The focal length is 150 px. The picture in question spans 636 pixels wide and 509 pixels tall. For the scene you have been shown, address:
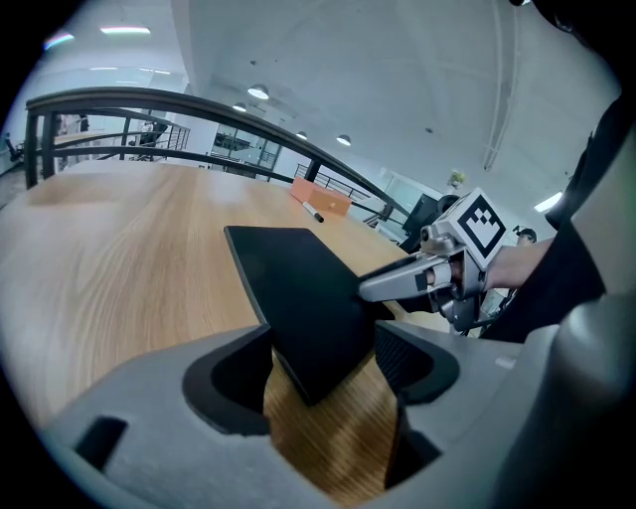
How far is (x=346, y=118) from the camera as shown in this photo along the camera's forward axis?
416.6 centimetres

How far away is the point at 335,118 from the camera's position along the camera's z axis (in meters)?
4.398

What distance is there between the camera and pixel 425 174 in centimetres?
408.3

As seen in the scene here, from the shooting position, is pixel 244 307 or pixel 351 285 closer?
pixel 244 307

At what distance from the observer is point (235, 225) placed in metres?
0.228

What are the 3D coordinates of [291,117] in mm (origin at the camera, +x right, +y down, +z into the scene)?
(-1305, -5560, 4933)

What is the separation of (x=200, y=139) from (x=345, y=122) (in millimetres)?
5771

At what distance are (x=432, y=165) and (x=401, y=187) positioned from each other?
6.333ft

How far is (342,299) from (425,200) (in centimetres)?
179.5

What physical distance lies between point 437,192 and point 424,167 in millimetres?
968

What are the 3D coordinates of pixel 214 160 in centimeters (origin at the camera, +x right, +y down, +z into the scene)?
(-49.1, -41.0, 52.6)

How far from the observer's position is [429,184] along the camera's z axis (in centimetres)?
426.5

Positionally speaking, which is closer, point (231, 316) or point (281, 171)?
point (231, 316)

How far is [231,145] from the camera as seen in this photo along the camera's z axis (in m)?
5.175

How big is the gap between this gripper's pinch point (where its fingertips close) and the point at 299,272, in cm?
6.6

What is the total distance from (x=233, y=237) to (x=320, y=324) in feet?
0.501

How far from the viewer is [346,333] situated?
133 millimetres

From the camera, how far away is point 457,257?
13.2 cm

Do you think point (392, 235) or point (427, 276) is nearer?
point (427, 276)

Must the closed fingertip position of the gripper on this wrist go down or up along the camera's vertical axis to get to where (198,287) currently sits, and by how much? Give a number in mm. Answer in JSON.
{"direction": "up", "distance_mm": 20}

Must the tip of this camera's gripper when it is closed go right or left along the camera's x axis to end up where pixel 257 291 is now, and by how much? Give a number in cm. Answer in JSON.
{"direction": "left", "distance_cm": 6.8}

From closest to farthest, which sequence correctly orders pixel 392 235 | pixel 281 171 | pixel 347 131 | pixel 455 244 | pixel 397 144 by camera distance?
1. pixel 455 244
2. pixel 392 235
3. pixel 397 144
4. pixel 347 131
5. pixel 281 171

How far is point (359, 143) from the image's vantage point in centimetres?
493.3

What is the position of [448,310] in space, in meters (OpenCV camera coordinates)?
(0.152, 0.072, 0.143)

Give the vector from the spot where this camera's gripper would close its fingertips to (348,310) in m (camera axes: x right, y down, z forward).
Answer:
(0.020, 0.014, 0.051)

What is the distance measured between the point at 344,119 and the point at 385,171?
2.474m

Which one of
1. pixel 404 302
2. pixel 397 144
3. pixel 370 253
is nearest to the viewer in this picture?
pixel 404 302
